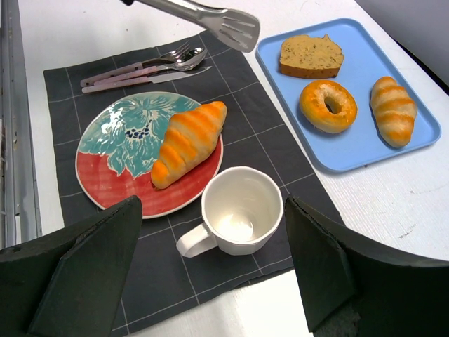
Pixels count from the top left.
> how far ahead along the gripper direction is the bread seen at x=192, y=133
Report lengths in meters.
Still 0.193 meters.
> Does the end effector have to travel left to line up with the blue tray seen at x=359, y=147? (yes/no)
no
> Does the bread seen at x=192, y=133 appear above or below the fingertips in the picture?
In the picture, the bread seen at x=192, y=133 is above the fingertips.
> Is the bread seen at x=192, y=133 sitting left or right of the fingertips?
Left, as far as I can tell.
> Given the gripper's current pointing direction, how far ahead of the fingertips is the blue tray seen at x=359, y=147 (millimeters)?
Approximately 223 millimeters.
